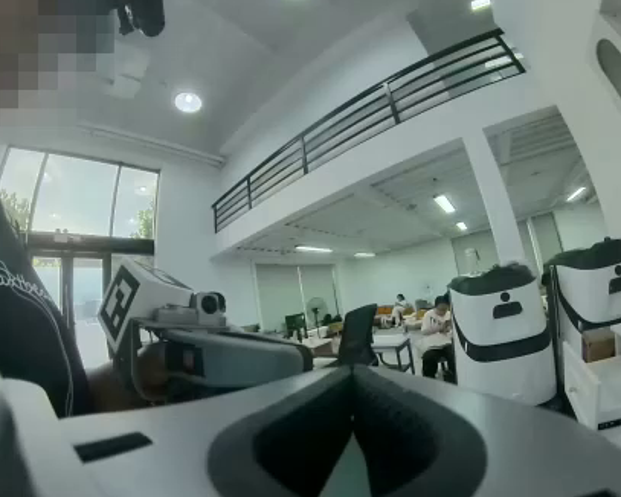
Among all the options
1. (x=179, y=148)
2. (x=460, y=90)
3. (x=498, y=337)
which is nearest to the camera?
(x=498, y=337)

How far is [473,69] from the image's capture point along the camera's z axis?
1879 mm

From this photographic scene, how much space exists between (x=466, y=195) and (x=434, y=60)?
8.087 feet

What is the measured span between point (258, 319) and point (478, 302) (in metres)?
5.24

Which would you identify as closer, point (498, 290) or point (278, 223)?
point (498, 290)

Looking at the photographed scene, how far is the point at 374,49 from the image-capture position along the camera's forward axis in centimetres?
284.9

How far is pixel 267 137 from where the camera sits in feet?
14.44

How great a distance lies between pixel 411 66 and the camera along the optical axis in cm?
238.1

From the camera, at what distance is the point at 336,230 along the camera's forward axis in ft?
16.68

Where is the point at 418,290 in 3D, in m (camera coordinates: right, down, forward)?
(2.816, 1.108, 5.517)

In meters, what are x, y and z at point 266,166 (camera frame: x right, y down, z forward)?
(-0.869, -1.554, 4.334)

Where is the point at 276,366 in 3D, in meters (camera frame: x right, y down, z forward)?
(-0.025, 0.079, 0.147)

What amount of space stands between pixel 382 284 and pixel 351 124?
443.0 cm

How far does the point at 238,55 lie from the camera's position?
127.06 inches

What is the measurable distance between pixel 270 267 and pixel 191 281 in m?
2.02

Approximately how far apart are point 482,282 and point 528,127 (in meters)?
2.43

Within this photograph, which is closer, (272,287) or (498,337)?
(498,337)

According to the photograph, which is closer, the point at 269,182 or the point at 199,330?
the point at 199,330

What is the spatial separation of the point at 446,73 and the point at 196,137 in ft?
16.81

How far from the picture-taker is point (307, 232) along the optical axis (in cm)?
497.9

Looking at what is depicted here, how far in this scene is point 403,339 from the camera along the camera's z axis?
95.80 inches

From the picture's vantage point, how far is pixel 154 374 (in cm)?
14.9

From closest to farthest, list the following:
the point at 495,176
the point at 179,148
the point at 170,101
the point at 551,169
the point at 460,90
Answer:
1. the point at 495,176
2. the point at 460,90
3. the point at 551,169
4. the point at 170,101
5. the point at 179,148
